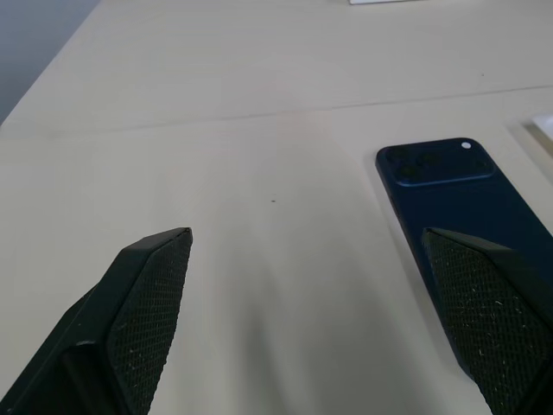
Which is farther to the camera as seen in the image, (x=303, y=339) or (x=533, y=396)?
(x=303, y=339)

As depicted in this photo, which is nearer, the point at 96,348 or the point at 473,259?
the point at 96,348

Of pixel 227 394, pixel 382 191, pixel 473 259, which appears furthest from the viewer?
pixel 382 191

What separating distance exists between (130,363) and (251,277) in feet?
0.424

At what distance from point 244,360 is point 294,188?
0.382 feet

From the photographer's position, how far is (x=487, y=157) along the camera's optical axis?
22.8 centimetres

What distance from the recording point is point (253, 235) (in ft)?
0.690

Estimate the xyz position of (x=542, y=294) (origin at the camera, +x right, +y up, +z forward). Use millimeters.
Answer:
(49, -16, 62)

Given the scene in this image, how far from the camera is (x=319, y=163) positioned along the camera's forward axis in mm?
249

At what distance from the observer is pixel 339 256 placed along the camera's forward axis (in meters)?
0.198

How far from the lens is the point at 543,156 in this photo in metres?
0.243

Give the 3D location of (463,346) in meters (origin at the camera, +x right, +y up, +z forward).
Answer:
(0.045, -0.033, 0.081)

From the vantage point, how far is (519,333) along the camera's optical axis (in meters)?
0.063

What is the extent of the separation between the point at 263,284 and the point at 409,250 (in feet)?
0.284

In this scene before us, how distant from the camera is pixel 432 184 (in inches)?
8.49

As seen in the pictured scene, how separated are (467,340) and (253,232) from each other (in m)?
0.146

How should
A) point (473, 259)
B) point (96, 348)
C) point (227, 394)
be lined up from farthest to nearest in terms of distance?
point (227, 394)
point (473, 259)
point (96, 348)

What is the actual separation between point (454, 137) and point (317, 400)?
19.8 cm

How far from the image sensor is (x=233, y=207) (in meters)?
0.226

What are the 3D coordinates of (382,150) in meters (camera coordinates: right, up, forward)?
(0.075, 0.041, 0.242)

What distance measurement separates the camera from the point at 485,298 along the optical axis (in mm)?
73

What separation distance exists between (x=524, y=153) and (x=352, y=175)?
0.427ft

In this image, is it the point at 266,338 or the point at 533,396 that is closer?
the point at 533,396
